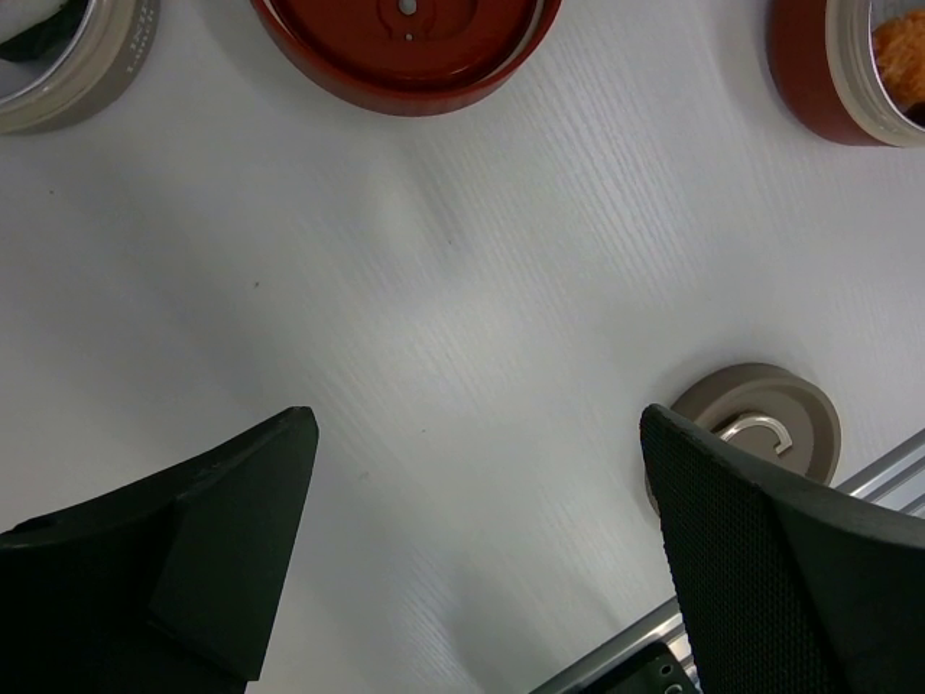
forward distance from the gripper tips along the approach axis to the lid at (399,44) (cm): 13.0
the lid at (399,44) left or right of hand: left
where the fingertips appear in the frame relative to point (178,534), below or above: above
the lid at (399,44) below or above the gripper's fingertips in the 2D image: above
